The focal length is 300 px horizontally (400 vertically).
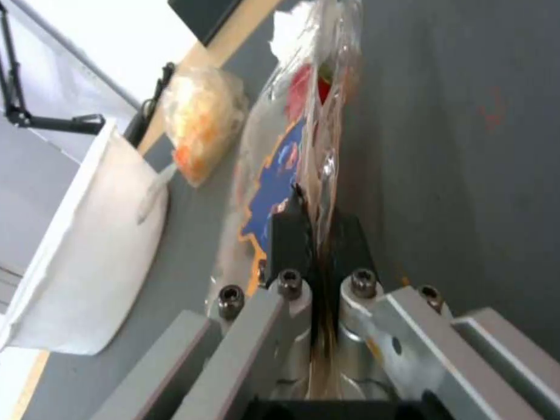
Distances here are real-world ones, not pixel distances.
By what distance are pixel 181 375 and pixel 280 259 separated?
0.047 meters

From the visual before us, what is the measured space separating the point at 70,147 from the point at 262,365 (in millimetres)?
1288

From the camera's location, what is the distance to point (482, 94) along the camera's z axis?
0.139 metres

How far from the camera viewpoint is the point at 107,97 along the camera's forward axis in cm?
90.1

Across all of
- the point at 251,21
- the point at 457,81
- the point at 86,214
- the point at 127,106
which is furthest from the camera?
the point at 127,106

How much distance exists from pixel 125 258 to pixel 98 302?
42mm

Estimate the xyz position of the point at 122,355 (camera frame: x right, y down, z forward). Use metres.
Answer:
(-0.179, 0.124, 0.338)

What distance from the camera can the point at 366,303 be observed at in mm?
91

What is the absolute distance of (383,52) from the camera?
200 millimetres

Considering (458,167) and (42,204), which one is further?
(42,204)

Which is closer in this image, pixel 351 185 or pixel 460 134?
pixel 460 134

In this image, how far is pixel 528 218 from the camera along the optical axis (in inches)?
4.26

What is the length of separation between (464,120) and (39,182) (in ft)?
4.129

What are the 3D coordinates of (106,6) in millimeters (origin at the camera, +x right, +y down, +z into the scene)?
(-430, -377, 734)

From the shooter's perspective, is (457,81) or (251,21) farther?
(251,21)

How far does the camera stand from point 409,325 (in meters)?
0.073

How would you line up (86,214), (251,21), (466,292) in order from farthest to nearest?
(251,21) > (86,214) > (466,292)

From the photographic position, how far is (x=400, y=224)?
0.144m

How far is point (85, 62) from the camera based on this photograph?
85.6cm

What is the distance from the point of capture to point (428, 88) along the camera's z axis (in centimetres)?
16.3

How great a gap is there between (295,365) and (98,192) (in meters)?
0.277

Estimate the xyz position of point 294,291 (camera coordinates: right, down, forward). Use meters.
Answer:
(0.005, 0.019, 0.094)

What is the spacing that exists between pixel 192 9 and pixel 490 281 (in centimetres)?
59.8
